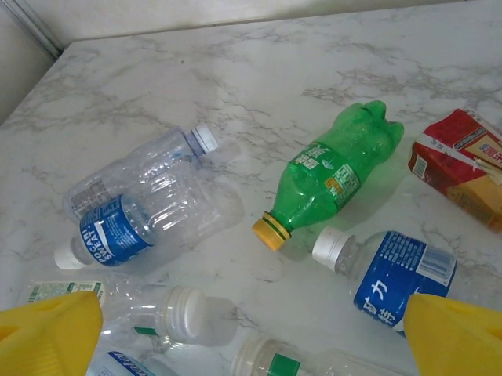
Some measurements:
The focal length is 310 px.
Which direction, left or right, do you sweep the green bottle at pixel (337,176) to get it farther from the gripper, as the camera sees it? right
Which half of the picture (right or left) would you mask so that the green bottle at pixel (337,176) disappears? right
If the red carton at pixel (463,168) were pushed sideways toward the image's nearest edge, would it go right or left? right
